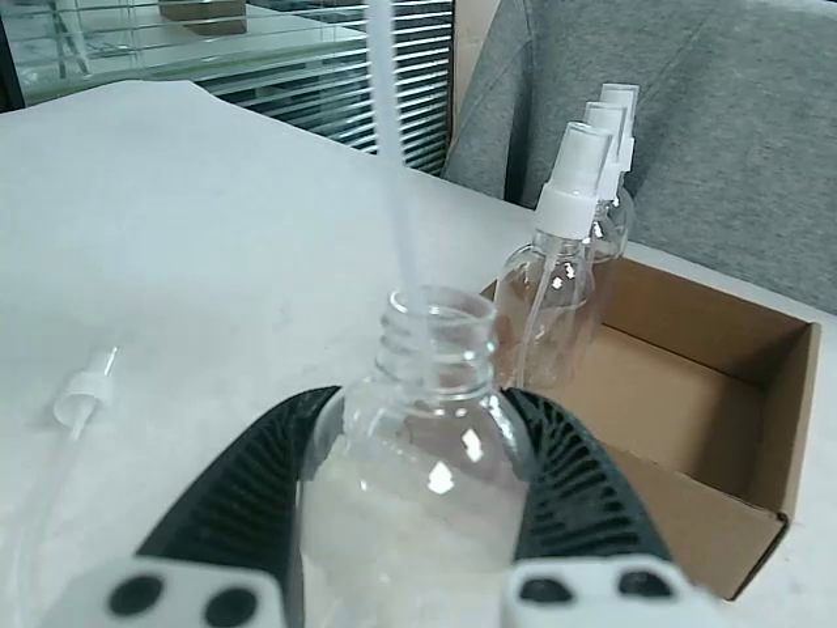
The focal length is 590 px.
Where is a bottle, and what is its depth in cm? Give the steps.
Position in the image: (420, 463)
Opposite edges: (306, 455), (533, 459)
Apparent size = √((533 - 306)² + (459 - 455)²) = 227 px
True size ≈ 4.4 cm
Depth = focal length · true size / apparent size = 590 · 4.4 / 227 = 11.4 cm
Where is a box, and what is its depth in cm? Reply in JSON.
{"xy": [693, 385], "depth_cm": 32.4}
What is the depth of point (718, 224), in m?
0.42
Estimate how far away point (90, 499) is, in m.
0.24
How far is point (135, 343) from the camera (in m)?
0.32
